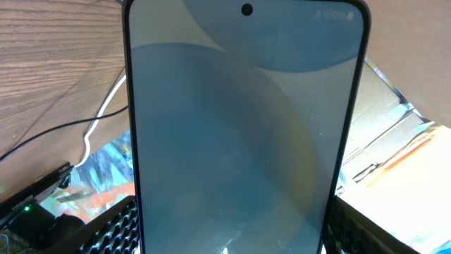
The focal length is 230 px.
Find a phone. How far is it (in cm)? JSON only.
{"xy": [244, 68], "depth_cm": 7.1}
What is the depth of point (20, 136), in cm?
34.4
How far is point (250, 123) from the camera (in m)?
0.08
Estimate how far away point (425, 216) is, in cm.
92.7
